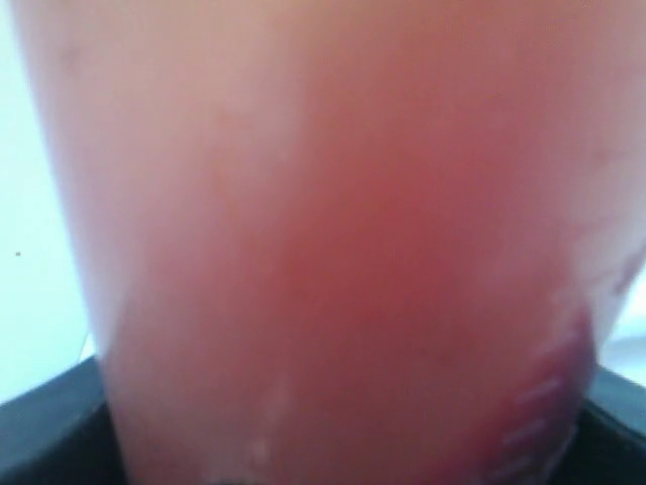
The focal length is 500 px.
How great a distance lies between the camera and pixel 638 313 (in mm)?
160

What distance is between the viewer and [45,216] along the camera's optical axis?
0.984 ft

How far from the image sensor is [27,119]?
274mm

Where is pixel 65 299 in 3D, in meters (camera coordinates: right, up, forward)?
(-0.168, -0.052, 0.329)

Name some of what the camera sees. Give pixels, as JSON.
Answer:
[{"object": "bottle", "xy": [333, 254]}]

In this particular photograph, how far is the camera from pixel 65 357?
1.135 feet

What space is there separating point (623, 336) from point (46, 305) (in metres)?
0.316

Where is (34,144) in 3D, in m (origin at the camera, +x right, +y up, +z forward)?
(-0.161, 0.042, 0.282)

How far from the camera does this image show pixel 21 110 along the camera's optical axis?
272 millimetres

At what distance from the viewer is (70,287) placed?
1.082 feet

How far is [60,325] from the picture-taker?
33.3 cm

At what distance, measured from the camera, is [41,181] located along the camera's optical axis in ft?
0.955
